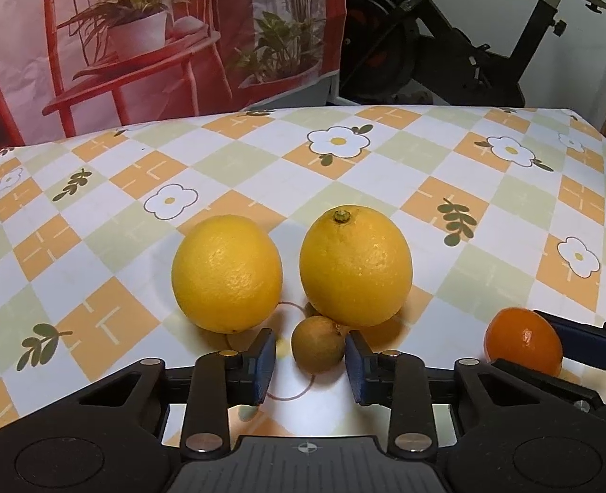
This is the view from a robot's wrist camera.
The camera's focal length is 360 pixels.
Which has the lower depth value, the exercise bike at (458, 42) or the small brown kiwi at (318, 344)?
The small brown kiwi.

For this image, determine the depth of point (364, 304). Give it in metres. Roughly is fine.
Approx. 0.16 m.

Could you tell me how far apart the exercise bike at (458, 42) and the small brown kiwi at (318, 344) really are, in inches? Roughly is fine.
Approx. 40 in.

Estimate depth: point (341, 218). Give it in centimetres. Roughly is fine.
Approx. 15 cm.

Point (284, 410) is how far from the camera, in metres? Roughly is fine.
Approx. 0.16 m.

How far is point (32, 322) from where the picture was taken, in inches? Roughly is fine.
Approx. 7 in.

